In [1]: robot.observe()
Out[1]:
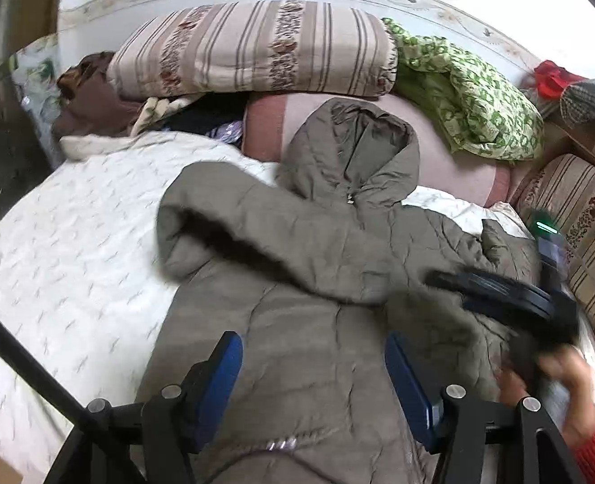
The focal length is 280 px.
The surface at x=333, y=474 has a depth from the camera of 169 mm.
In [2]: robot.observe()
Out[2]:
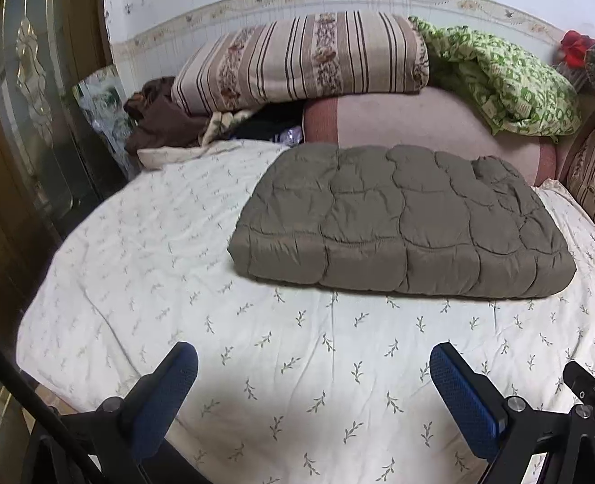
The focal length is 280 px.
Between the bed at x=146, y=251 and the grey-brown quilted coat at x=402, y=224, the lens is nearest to the grey-brown quilted coat.
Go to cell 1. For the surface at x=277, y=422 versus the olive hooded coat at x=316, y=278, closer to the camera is the surface at x=277, y=422.
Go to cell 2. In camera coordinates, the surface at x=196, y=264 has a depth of 427 mm.
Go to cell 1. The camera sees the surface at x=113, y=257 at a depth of 353 mm.
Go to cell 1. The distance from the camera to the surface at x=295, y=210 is 349 mm.
